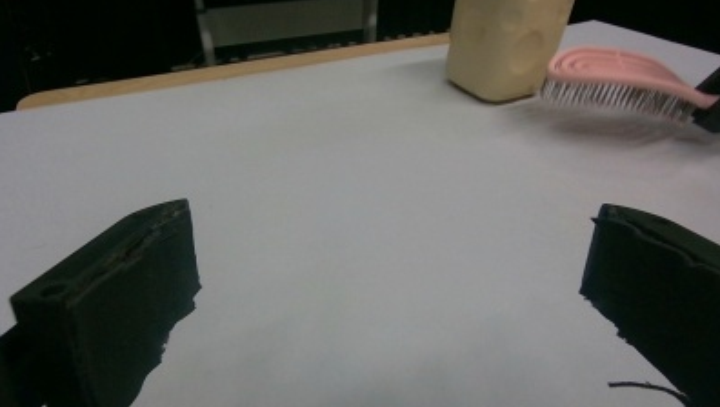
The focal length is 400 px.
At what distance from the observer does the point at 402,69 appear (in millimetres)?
453

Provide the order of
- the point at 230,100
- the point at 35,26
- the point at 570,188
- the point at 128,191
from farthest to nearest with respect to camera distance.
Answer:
the point at 35,26 > the point at 230,100 > the point at 570,188 > the point at 128,191

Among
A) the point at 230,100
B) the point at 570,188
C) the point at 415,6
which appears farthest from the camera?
the point at 415,6

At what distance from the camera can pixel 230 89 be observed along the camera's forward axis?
1.292ft

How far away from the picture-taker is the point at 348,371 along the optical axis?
0.171 meters

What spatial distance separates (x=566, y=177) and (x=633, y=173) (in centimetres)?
5.5

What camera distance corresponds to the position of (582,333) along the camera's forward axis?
0.624 feet

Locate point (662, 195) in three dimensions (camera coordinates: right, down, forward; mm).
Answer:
(213, -6, 280)

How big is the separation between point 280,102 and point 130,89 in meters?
0.184

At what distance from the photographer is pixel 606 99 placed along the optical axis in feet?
1.030

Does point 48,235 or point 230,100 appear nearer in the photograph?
point 48,235

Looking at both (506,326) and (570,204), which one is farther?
(570,204)

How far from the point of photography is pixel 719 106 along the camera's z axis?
0.311m

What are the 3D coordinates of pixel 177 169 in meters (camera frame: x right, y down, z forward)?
(-0.133, -0.024, 0.283)

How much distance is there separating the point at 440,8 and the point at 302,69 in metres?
2.302

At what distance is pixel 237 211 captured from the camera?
0.820ft

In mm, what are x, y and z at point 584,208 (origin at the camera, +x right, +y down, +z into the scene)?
(150, 3, 266)

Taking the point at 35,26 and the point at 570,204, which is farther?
the point at 35,26

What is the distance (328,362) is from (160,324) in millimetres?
112

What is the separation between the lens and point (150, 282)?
0.071 metres

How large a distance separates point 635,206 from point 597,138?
0.093 metres

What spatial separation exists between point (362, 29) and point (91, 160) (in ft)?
5.870

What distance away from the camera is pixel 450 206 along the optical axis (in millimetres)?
262
